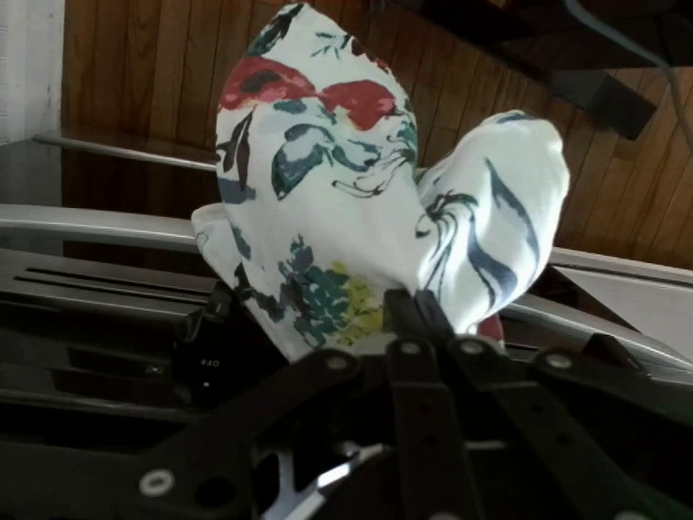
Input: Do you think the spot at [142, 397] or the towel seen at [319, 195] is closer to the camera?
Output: the towel seen at [319, 195]
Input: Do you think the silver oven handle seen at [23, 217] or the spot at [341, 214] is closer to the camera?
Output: the spot at [341, 214]
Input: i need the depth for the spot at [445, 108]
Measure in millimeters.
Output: around 1086 mm
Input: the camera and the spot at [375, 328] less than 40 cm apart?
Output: yes
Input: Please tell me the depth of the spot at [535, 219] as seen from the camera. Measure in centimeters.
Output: around 17.1 cm
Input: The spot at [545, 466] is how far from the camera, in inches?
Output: around 3.3 in
